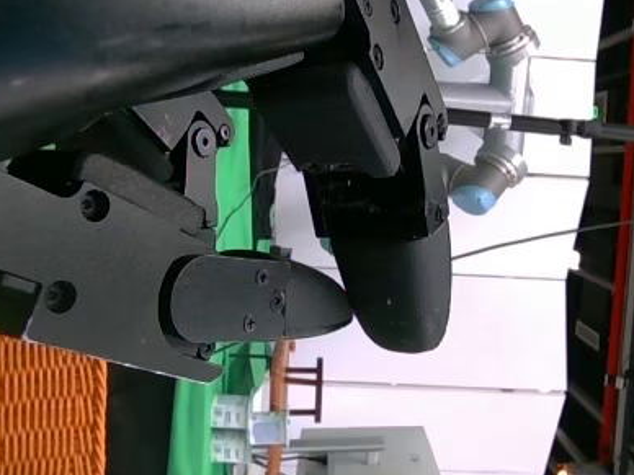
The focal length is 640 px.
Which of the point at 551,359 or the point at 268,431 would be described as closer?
the point at 268,431

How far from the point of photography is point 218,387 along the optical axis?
1054 millimetres

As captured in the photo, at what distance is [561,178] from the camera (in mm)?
2125

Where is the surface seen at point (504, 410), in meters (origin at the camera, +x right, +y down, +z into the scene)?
(0.678, 0.625, 2.299)

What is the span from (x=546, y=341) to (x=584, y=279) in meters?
3.823

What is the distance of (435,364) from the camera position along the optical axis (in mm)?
2272

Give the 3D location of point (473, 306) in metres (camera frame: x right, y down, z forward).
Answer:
(0.549, 0.240, 2.226)

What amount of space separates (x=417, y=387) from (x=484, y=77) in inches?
43.60

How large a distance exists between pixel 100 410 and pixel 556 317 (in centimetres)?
199.2

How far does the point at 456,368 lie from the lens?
2271mm

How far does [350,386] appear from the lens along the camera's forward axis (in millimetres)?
2305

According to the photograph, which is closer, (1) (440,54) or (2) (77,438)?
(2) (77,438)

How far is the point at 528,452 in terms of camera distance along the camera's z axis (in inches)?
92.15

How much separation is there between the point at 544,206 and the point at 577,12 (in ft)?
2.150

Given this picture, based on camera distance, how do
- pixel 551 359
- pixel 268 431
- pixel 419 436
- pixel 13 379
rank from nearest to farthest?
pixel 13 379
pixel 268 431
pixel 419 436
pixel 551 359

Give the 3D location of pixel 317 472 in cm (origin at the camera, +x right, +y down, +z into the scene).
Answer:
(0.4, 57.2, 158.7)

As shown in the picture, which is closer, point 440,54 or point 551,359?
point 440,54

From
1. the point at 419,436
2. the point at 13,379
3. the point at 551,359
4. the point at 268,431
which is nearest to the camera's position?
the point at 13,379

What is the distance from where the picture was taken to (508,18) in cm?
172.2

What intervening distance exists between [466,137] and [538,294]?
0.654 metres

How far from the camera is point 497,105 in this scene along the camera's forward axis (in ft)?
5.873

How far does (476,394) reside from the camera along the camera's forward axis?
2.292m

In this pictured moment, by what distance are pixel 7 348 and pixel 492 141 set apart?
1563mm
